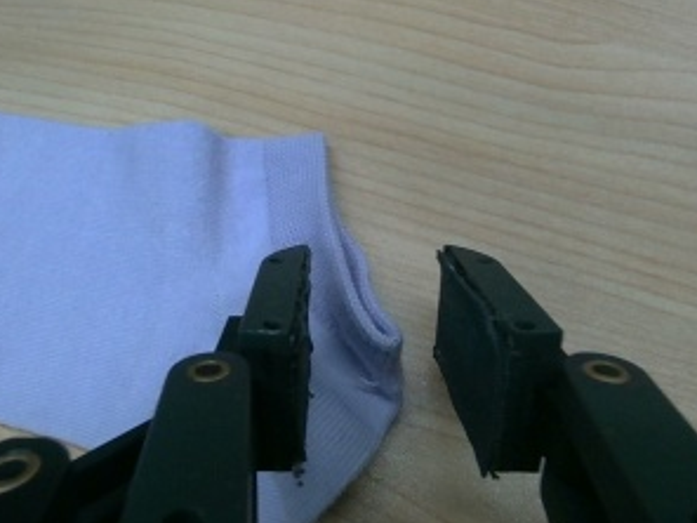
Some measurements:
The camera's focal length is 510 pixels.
Q1. How far is the surface at <509, 507> from where the picture was taken, in cm?
A1. 10.2 cm.

Q2. is the surface at <483, 109> further away than 20 cm from cam
A2. no

Q3. nearer the camera? the surface at <580, 290> or the surface at <514, 453>
A3. The surface at <514, 453> is in front.

